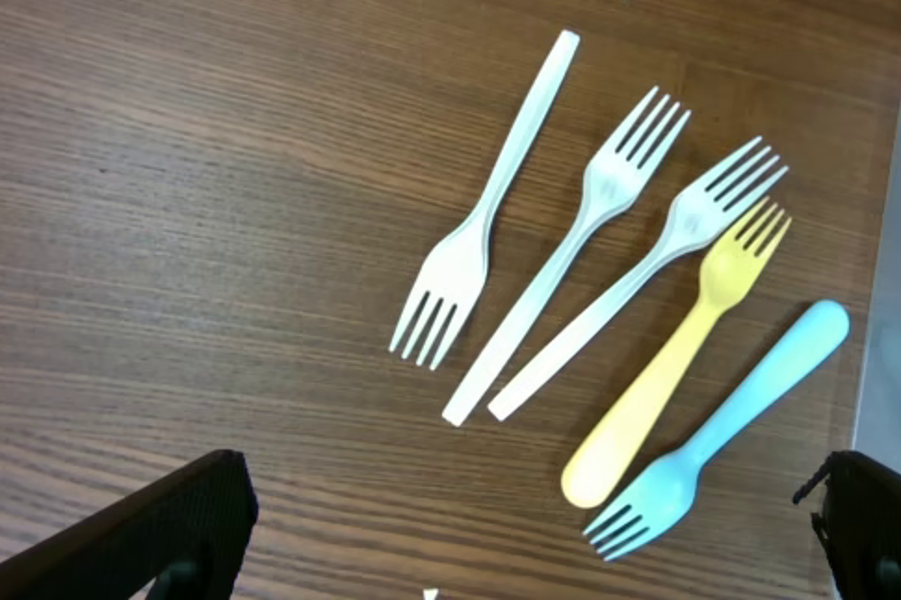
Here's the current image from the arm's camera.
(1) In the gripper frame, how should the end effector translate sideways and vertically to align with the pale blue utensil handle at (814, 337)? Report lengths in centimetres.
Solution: right 12.6 centimetres / down 7.8 centimetres
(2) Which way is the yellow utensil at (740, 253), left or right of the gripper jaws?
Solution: right
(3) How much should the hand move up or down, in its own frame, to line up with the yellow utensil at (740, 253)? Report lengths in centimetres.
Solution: down 4.4 centimetres
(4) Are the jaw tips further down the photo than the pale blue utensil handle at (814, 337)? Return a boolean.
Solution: true
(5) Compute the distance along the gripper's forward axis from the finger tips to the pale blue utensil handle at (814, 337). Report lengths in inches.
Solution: 6.4 inches
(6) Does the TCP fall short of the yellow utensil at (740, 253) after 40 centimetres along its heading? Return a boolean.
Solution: false
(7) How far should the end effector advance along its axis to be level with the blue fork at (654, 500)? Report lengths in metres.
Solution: 0.110 metres
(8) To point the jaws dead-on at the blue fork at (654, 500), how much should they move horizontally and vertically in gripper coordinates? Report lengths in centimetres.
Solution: right 4.8 centimetres / down 12.4 centimetres
